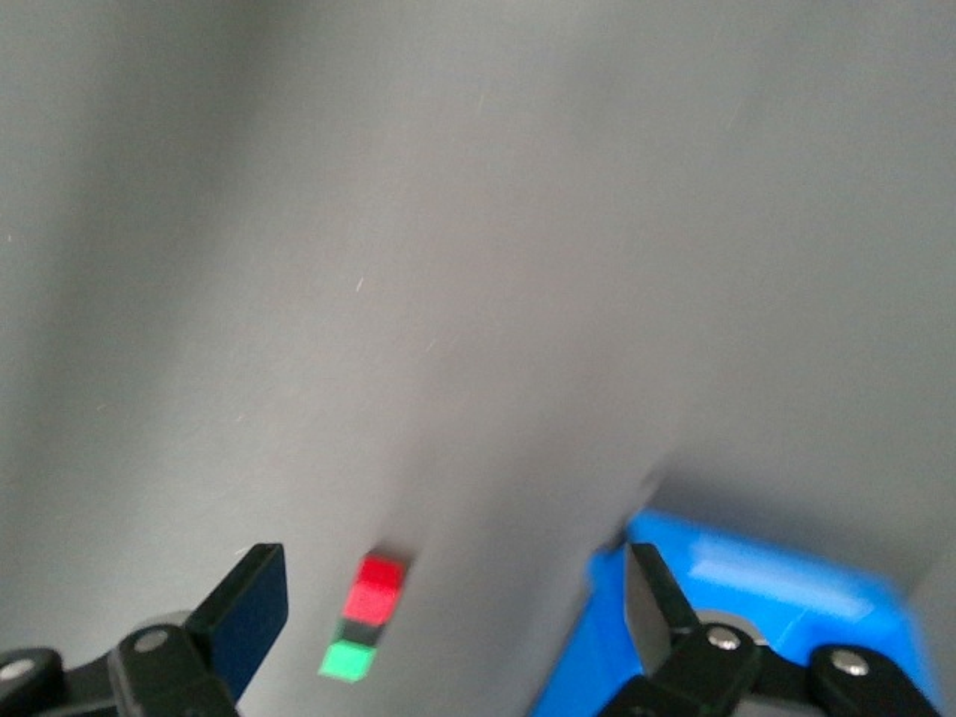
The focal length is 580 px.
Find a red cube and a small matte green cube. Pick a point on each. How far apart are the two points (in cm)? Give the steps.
Red cube: at (377, 589), depth ~ 49.3 cm
Small matte green cube: at (347, 663), depth ~ 52.7 cm
Gap across the image ~ 9.0 cm
Depth gap = 52.7 - 49.3 = 3.4 cm
Straight-line distance = sqrt(gap across the image**2 + depth gap**2) = sqrt(9.0**2 + 3.4**2) = 9.6 cm
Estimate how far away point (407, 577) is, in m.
0.527
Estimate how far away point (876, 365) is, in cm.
48.2
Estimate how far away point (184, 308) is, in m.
0.433
